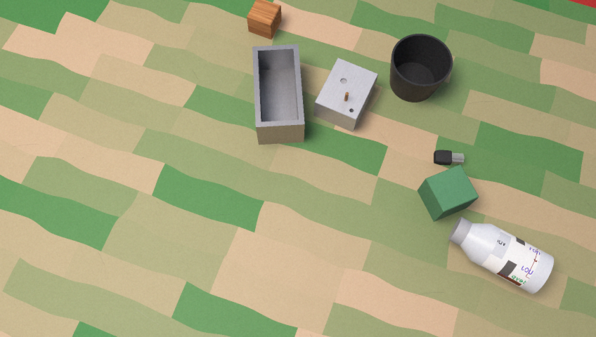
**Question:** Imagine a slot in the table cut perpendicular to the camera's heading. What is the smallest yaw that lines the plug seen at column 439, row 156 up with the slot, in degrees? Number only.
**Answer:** 4

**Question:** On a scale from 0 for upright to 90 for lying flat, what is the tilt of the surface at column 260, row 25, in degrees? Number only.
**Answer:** 1

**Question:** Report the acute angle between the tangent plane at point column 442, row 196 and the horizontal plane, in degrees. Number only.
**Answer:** 0

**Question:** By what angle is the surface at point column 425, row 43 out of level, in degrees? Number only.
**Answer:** 83

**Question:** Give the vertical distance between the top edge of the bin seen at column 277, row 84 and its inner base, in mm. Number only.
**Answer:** 45

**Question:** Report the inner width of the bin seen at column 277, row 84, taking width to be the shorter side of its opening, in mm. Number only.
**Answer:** 44

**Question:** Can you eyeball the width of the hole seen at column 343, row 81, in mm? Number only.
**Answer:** 8

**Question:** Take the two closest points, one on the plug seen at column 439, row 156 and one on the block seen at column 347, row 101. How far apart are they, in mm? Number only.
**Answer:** 101

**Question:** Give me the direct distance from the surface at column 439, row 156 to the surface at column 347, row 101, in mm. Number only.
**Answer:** 131

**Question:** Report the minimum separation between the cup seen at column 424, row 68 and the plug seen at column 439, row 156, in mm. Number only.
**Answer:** 71

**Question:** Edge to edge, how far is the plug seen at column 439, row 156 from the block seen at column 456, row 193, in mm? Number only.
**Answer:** 15

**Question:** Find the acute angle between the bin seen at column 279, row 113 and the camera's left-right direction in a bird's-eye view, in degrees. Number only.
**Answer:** 86

